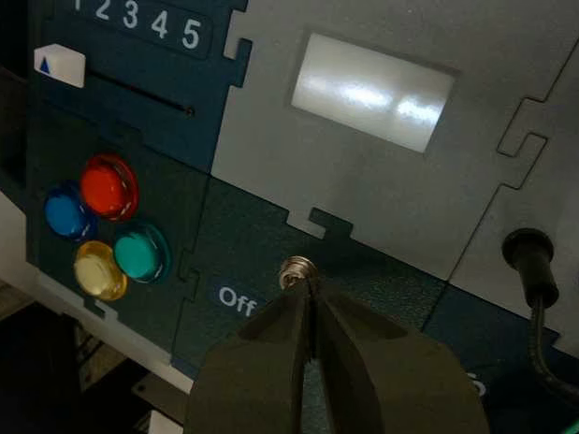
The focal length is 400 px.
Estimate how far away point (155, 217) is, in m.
0.179
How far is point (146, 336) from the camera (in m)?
0.205
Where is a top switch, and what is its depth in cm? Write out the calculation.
Position in the image: (58, 60)
Endpoints: (55, 79), (66, 48)
Span in the image = √((66 - 55)² + (79 - 48)²) = 33 px
Physical span ≈ 1.4 cm
Distance = focal length · physical span / span in the image = 400 · 1.4 / 33 = 17.0 cm
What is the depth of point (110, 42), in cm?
16.4
